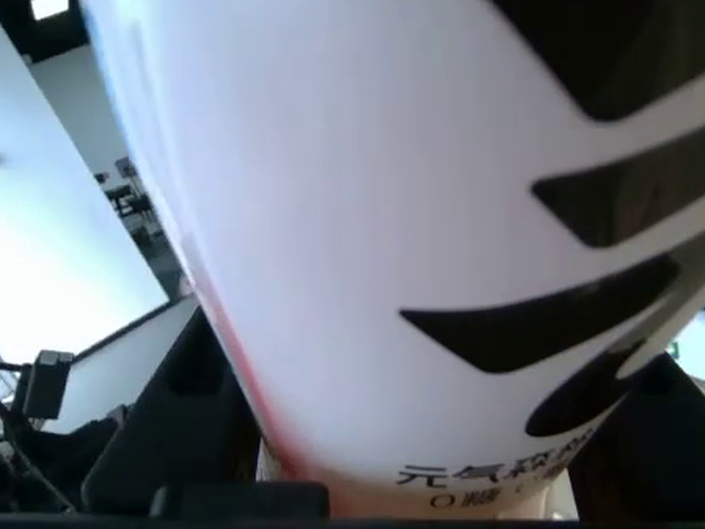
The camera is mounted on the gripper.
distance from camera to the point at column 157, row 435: 8 cm.
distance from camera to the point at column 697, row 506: 7 cm.
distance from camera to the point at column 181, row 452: 7 cm.
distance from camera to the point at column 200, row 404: 8 cm.
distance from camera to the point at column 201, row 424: 8 cm.
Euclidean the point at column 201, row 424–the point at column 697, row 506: 7 cm.
